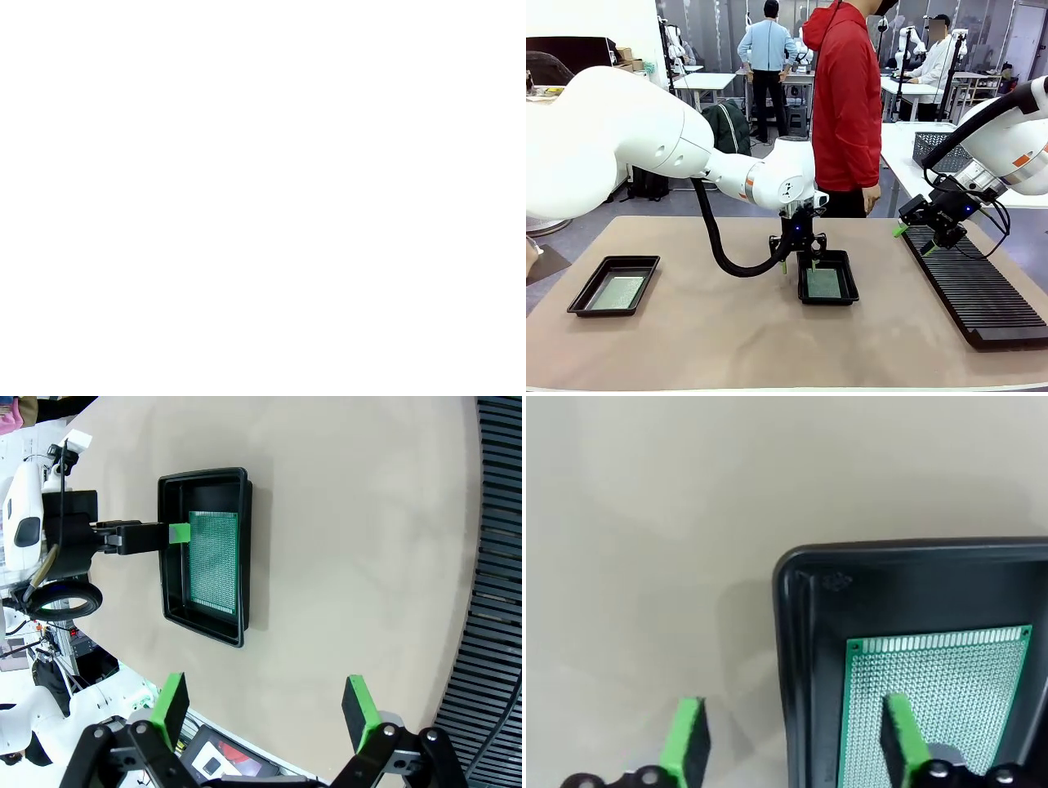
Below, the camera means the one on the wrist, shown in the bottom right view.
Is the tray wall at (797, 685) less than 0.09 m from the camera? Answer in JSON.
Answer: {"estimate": false}
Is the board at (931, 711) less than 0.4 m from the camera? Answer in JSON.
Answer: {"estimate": true}
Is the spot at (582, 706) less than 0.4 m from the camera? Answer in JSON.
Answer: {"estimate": true}
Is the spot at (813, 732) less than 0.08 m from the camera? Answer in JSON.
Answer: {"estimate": false}
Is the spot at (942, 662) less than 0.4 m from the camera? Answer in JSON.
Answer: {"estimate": true}
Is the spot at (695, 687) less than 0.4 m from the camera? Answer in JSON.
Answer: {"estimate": true}
